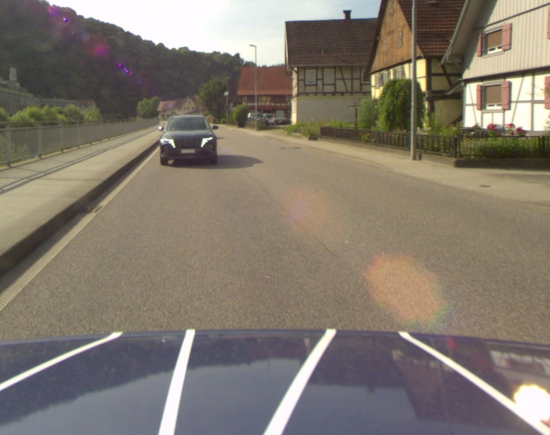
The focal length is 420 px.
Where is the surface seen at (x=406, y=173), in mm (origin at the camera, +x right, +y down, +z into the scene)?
(3289, -1226, 11783)

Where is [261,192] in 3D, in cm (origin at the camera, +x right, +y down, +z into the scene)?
(-35, -54, 914)

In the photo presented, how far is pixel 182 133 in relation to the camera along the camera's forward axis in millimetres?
13290

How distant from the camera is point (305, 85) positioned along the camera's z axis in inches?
1455

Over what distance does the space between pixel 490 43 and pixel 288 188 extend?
49.9ft

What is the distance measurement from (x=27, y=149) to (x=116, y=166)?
274cm

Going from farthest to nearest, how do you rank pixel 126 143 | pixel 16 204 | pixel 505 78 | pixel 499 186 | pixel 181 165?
pixel 126 143
pixel 505 78
pixel 181 165
pixel 499 186
pixel 16 204

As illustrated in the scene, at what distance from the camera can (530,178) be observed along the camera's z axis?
11.0 metres

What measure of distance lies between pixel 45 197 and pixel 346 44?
35.4 meters

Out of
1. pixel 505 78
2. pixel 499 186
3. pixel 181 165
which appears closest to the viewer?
pixel 499 186

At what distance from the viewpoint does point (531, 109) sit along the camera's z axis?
57.2 feet

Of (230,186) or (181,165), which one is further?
(181,165)

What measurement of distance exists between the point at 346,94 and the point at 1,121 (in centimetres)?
5789

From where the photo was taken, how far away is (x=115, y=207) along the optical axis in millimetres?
7537

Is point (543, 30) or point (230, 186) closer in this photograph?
point (230, 186)

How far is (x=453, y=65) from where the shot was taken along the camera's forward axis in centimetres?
2197

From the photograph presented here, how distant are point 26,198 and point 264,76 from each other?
68.5 metres

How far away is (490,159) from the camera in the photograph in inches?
466

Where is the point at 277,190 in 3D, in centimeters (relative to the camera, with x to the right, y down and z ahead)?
(-2, -60, 935)

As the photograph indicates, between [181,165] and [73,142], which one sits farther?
[73,142]

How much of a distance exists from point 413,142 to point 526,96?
7.72 m

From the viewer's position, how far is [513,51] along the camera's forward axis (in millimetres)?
17894

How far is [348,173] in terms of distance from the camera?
11998 millimetres
